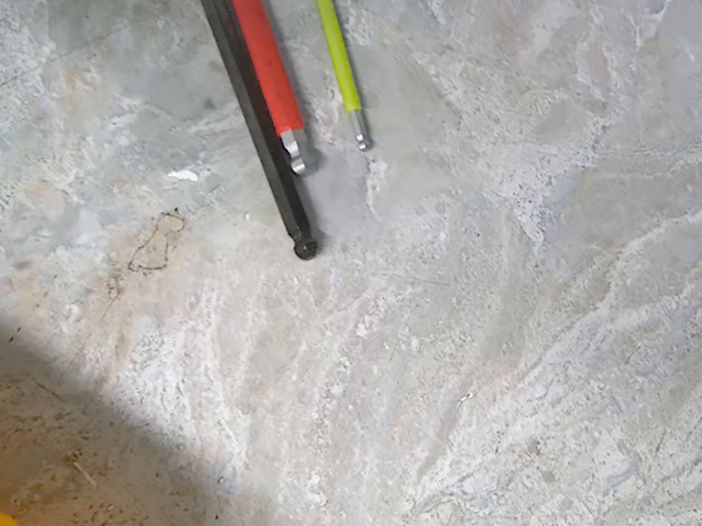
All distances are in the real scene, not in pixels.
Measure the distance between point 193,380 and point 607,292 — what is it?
0.611 feet

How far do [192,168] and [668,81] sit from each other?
24.1 cm

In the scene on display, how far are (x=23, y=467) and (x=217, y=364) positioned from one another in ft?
0.240

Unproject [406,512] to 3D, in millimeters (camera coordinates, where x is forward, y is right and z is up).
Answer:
(296, 26, -98)

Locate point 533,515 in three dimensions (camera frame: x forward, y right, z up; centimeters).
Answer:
(29.4, 8.2, -10.5)

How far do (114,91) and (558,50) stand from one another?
0.686ft

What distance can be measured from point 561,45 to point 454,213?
0.348ft

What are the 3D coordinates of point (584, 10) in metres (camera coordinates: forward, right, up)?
(0.339, 0.125, 0.129)

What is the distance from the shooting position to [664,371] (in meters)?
0.302

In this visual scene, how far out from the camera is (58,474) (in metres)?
0.305

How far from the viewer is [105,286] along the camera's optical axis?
319 mm

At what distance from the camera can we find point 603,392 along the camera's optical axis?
0.302 m

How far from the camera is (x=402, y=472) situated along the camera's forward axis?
299mm

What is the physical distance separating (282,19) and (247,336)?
142 millimetres

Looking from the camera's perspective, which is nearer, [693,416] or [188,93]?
[693,416]

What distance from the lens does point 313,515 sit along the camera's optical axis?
298 mm

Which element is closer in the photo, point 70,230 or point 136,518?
point 136,518

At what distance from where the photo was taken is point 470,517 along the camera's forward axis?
0.295 meters

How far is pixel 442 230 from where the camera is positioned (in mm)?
319

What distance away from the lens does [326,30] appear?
33.4 centimetres

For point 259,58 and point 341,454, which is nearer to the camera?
point 341,454
